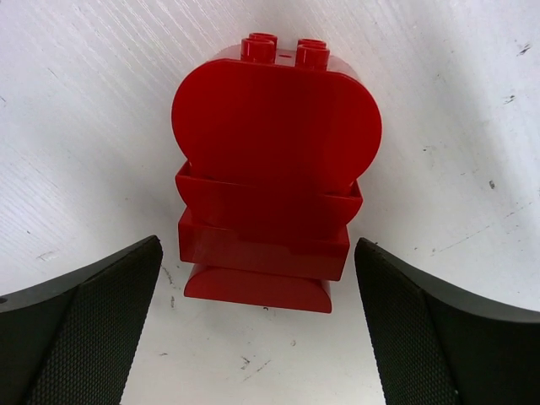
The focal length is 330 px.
1. Is the surface at <247, 233> or the surface at <280, 375> the nearer one?
[1] the surface at <280, 375>
[2] the surface at <247, 233>
2
2. Find the distance between the surface at <131, 29> and the camera.
[1] 4.8 cm
[2] 7.4 cm
[3] 17.9 cm
[4] 11.5 cm
4
3. What is the depth value of the surface at <340, 315>?
[1] 31.5 cm
[2] 18.8 cm
2
4. quick q: the surface at <72, 188> farther from cam than the surface at <386, 16>?
[1] Yes
[2] No
1
5. In this picture, how far from the camera is the surface at <282, 74>?
[1] 16.6 cm
[2] 8.9 cm
[3] 4.8 cm
2
6. how far is the surface at <280, 375> from the surface at <72, 188> in real life
[1] 6.0 cm
[2] 10.3 cm
[3] 17.4 cm
[4] 3.6 cm
3
